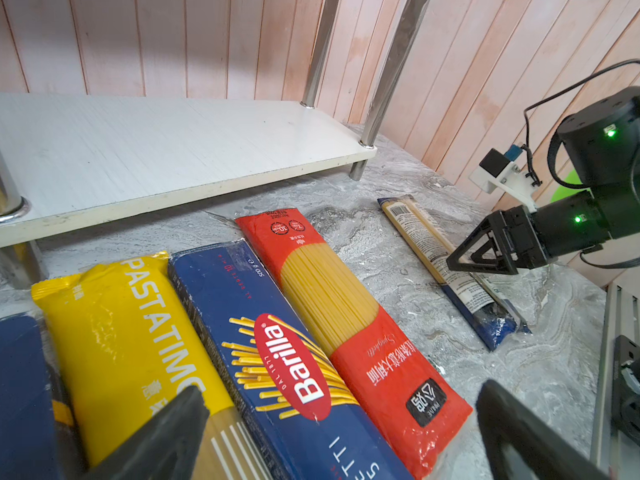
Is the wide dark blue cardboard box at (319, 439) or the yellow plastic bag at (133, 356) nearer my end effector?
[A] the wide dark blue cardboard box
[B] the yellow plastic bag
[A]
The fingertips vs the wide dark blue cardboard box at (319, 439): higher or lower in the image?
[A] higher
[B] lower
[A]
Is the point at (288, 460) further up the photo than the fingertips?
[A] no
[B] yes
[A]
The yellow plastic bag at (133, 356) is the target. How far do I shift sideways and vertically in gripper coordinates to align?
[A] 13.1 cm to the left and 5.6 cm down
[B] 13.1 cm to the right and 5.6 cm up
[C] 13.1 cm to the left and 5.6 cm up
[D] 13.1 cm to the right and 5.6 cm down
[A]
